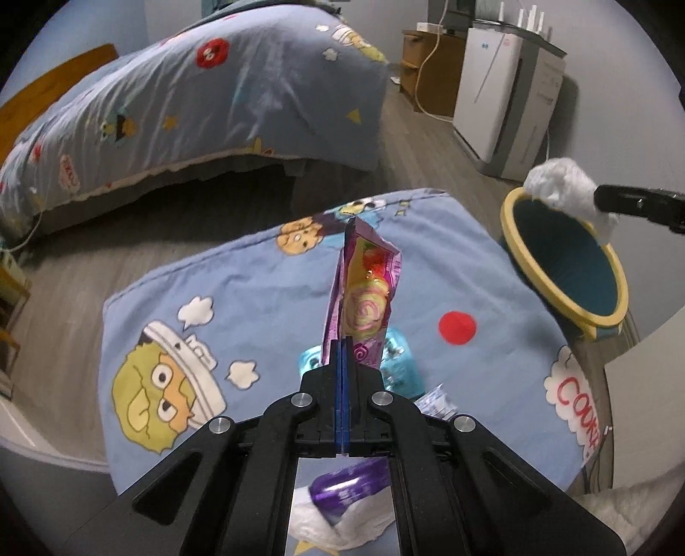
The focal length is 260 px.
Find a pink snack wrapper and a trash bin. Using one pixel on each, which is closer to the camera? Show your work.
Pink snack wrapper: pixel (369, 263), depth ≈ 13.9 cm
Trash bin: pixel (557, 249), depth ≈ 37.9 cm
Comparison: 13.9 < 37.9
Closer to the camera: pink snack wrapper
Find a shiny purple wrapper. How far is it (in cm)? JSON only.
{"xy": [334, 491], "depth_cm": 14.0}
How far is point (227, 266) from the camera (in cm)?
27.9
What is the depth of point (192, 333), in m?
0.236
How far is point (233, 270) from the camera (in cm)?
27.8
